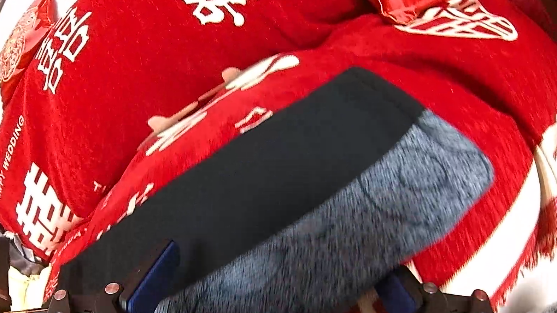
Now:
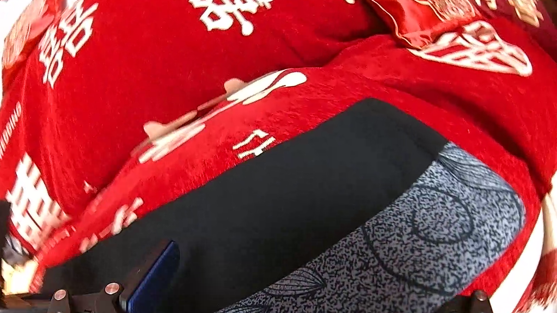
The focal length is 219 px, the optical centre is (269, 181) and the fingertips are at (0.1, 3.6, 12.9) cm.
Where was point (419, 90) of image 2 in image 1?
[404, 60]
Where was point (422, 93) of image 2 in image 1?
[407, 63]
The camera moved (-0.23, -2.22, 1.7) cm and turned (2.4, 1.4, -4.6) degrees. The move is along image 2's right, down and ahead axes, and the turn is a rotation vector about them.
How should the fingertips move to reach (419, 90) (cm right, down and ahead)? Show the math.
Same point in image 1: (404, 60)
Lens distortion: too large to triangulate
Depth by eye ≈ 21.8 cm
Right of the camera ≈ 19.8 cm
Down from the camera ≈ -12.1 cm
From the fingertips = (right, down, depth) − fingertips = (19.8, -12.1, 21.8) − (0.1, 3.6, 12.9) = (19.7, -15.7, 8.9) cm
Between the fingers? no
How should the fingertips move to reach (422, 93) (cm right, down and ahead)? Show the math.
Same point in image 1: (407, 63)
Lens distortion: too large to triangulate
Depth by eye ≈ 21.5 cm
Right of the camera ≈ 20.0 cm
Down from the camera ≈ -11.5 cm
From the fingertips = (right, down, depth) − fingertips = (20.0, -11.5, 21.5) − (0.1, 3.6, 12.9) = (19.9, -15.1, 8.6) cm
Between the fingers? no
